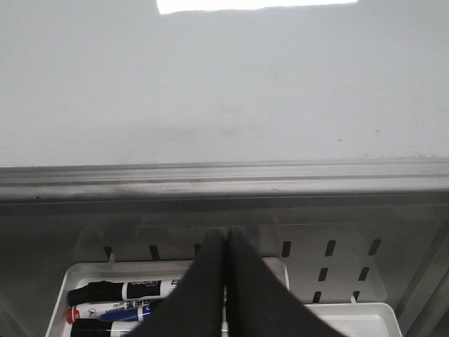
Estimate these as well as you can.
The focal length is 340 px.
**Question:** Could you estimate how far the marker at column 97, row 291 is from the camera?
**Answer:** About 30.3 centimeters

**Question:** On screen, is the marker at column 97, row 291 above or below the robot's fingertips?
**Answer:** Below

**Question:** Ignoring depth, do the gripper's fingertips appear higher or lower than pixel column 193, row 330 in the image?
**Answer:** Higher

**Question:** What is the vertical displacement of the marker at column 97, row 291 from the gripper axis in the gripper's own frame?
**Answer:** 14.2 centimeters down

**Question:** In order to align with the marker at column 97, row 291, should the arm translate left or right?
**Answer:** Left

